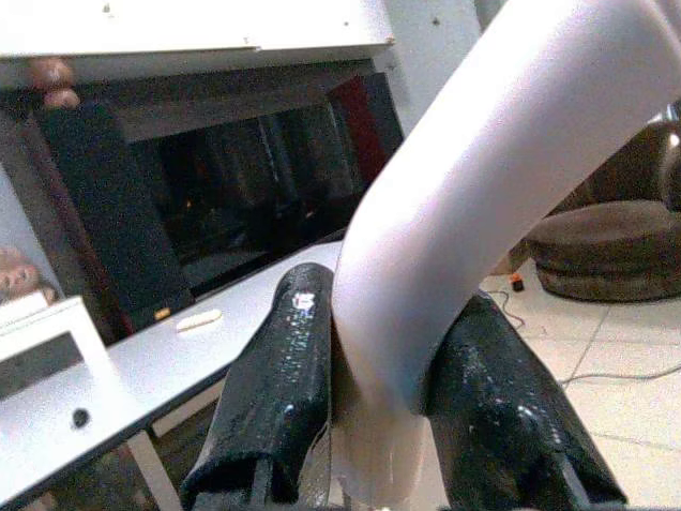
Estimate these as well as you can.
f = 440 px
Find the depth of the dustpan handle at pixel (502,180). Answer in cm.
6.0
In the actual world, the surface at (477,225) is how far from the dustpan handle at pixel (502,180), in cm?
0.7
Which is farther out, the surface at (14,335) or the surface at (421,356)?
surface at (14,335)
